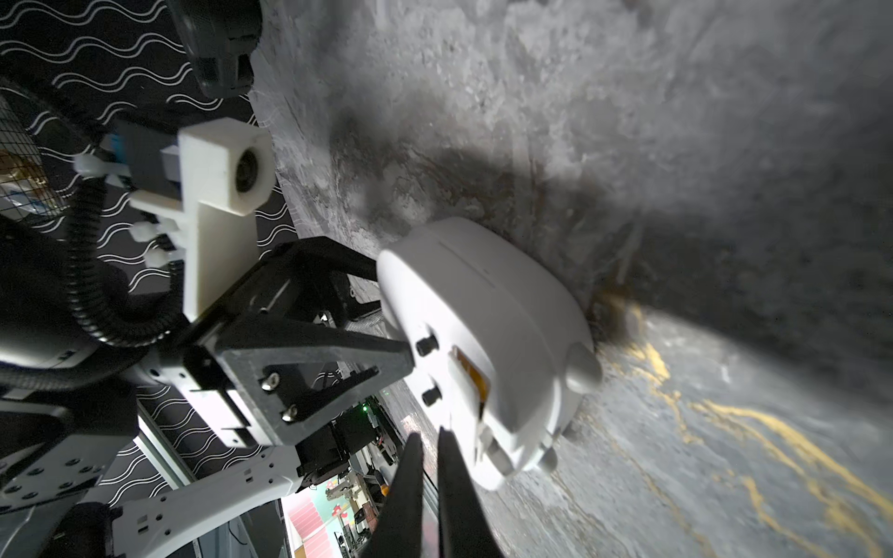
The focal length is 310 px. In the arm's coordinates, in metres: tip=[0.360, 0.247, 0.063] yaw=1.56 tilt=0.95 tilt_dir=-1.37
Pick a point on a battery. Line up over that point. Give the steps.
Battery: at (472, 377)
Spot straight below the gripper: (473, 422)
Offset right in the picture ~ -0.005 m
Offset up in the picture ~ 0.014 m
Picture right, in the arm's axes = (cos(yaw), sin(yaw)) = (cos(1.56), sin(1.56)) = (0.011, 1.000)
Picture up, in the arm's axes = (-sin(yaw), cos(yaw)) = (-1.000, 0.011)
Move = offset right * picture right + offset up * picture up = -0.005 * (0.011, 1.000) + 0.014 * (-1.000, 0.011) = (-0.014, -0.005) m
New position = tip + move = (0.360, 0.247) + (-0.014, -0.005) = (0.346, 0.242) m
Length of the move = sqrt((-0.014)**2 + (-0.005)**2) = 0.015 m
Lined up before the move (within 0.02 m)? 0.015 < 0.02, so yes
